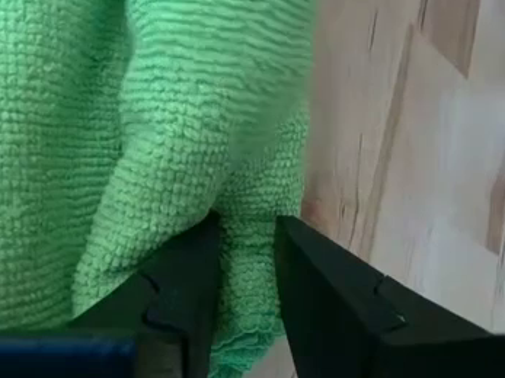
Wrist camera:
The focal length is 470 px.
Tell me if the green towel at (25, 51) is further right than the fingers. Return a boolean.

false

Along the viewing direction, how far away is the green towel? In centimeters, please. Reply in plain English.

Depth: 9.0 cm.

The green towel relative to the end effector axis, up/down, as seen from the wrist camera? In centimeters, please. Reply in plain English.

4.4 cm up in the tool frame.

